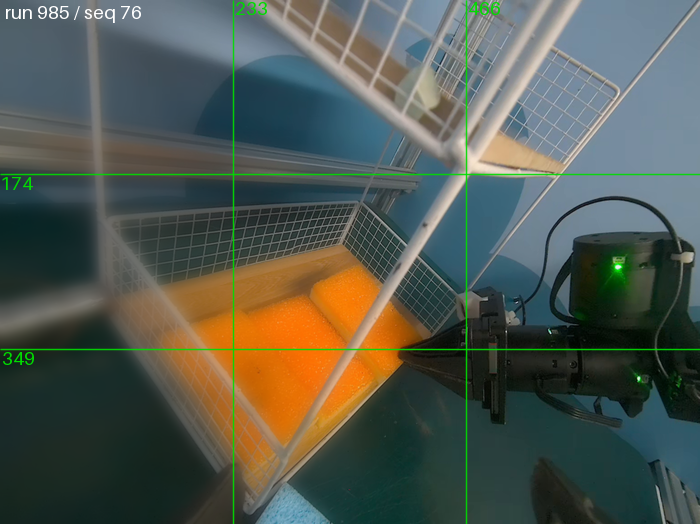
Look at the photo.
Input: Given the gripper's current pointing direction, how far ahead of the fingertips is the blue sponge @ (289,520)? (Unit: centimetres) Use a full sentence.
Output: The along-axis distance from the fingertips to the blue sponge @ (289,520) works out to 5.4 cm.
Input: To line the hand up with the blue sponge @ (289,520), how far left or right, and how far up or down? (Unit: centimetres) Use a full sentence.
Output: The lateral and vertical move bringing the gripper in line with the blue sponge @ (289,520) is 6.3 cm left and 12.2 cm down.
